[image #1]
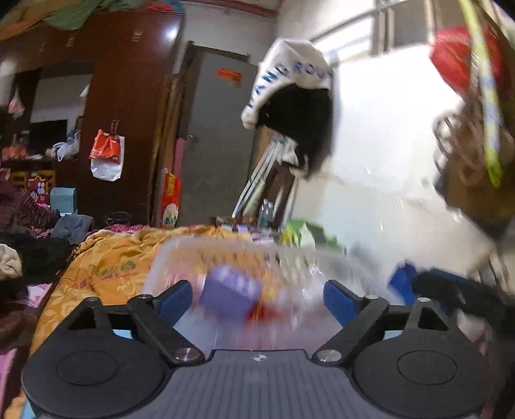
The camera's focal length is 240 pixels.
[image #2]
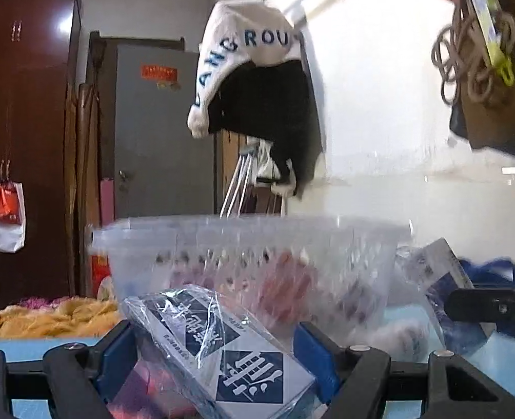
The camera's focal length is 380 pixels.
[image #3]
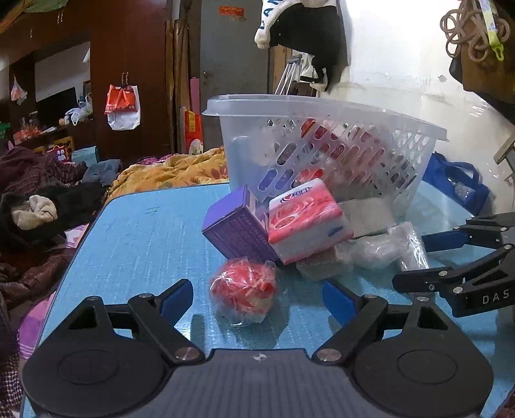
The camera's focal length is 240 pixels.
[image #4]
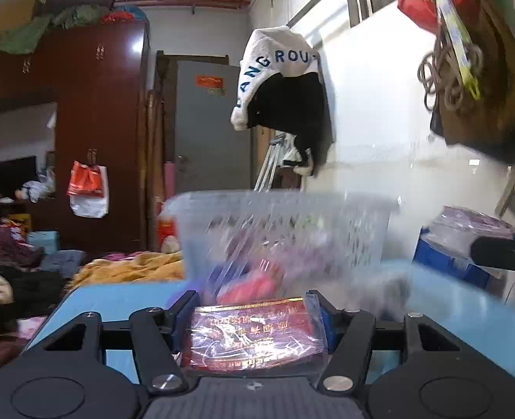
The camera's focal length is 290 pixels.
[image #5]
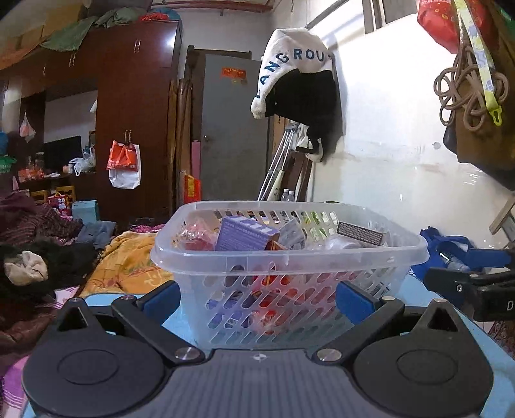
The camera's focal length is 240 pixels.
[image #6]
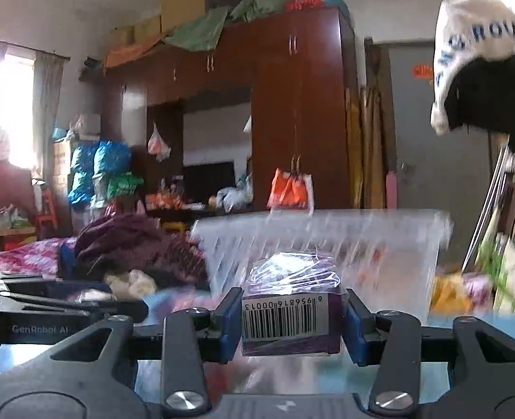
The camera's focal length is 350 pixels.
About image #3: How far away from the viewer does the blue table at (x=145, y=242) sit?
22.9 cm

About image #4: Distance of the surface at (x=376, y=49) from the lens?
101.4 cm

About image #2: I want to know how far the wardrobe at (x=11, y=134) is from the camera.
202.2 cm

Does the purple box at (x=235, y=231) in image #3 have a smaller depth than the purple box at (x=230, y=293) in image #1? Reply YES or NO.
YES

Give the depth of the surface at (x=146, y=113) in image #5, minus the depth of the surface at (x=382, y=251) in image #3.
173.7 cm

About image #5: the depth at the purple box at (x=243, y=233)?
23.9 cm

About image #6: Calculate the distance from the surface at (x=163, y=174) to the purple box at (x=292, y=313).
353.3 cm

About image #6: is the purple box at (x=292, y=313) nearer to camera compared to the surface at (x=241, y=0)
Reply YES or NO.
YES

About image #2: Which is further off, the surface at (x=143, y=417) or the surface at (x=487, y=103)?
the surface at (x=487, y=103)

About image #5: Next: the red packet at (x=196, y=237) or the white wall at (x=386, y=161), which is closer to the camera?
the red packet

